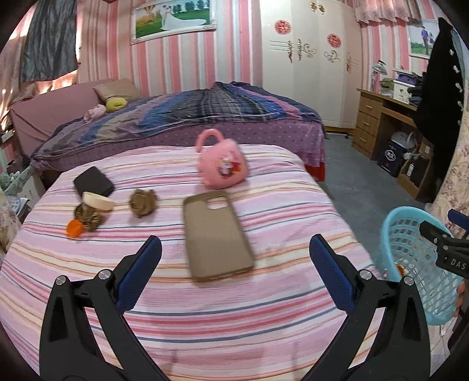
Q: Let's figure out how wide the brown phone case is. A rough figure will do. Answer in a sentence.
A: The width of the brown phone case is 3 inches.
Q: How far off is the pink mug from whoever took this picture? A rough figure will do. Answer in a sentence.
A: From the viewpoint of this photo, the pink mug is 11 inches away.
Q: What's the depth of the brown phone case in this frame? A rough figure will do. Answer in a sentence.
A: The distance between the camera and the brown phone case comes out to 8 inches.
